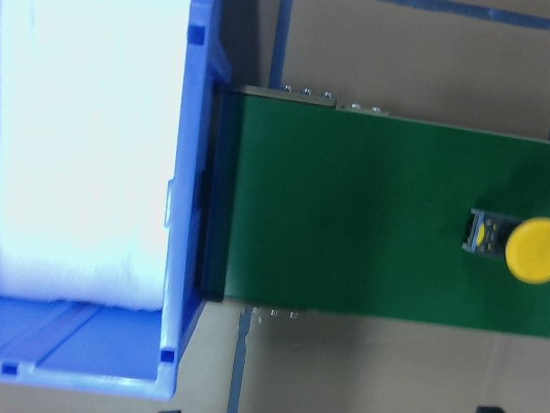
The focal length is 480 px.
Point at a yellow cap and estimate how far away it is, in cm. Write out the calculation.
Pixel: (538, 249)
Edges: (538, 217), (538, 283)
Size in the image = 283 - 217 = 66 px
Actual size ≈ 4.4 cm
Distance = focal length * actual size / size in the image = 480 * 4.4 / 66 = 32.0 cm
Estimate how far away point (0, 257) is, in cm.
38.1
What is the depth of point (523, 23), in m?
0.39
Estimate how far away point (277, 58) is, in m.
0.39
